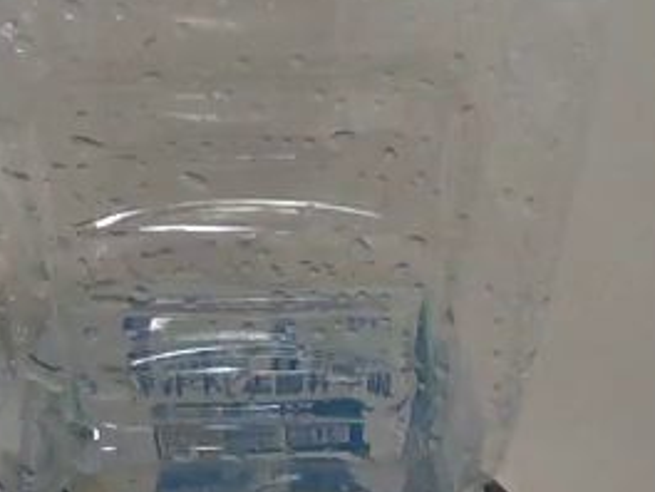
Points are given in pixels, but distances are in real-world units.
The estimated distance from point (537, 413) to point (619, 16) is 193 mm.
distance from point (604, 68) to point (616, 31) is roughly 17 mm
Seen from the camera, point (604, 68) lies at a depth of 454 mm.
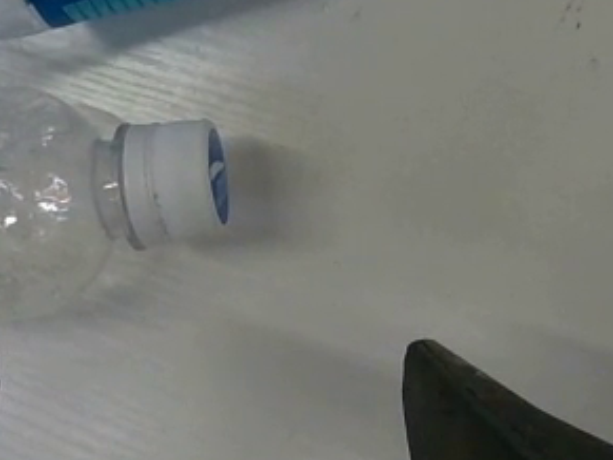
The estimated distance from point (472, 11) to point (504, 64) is 17 mm.
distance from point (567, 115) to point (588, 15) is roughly 26 mm
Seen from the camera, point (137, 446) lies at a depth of 247 mm.
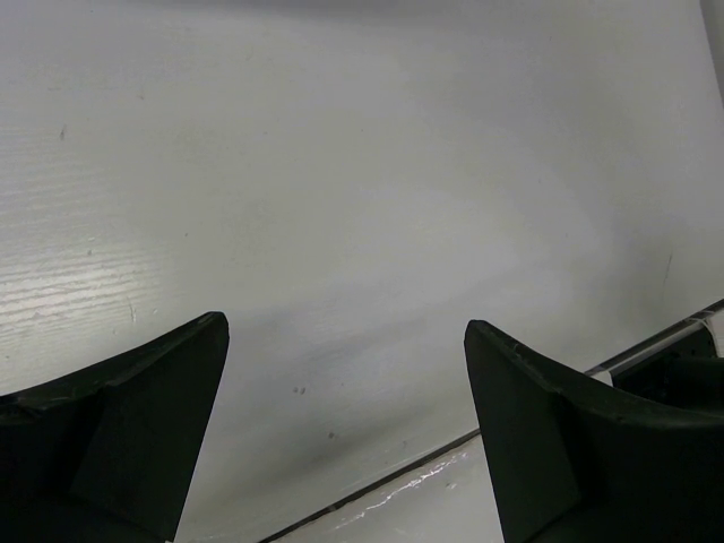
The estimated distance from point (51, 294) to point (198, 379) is 170 mm.
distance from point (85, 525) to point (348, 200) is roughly 277 mm
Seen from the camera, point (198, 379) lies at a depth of 126 mm.
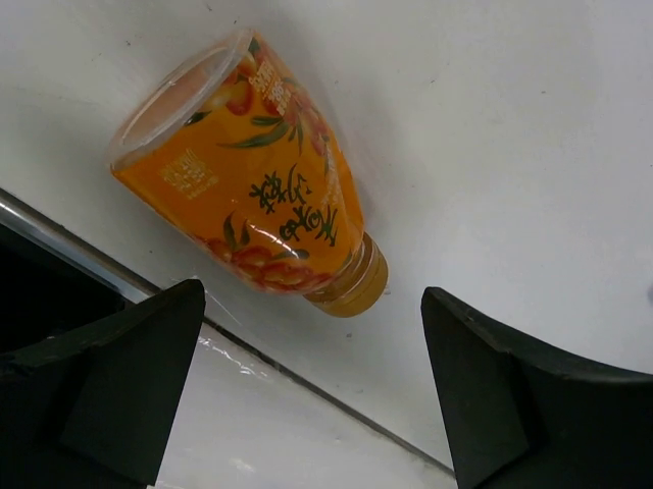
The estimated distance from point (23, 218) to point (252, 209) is 116 mm.
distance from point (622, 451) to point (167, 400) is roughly 112 mm
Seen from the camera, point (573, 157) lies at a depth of 205 mm.
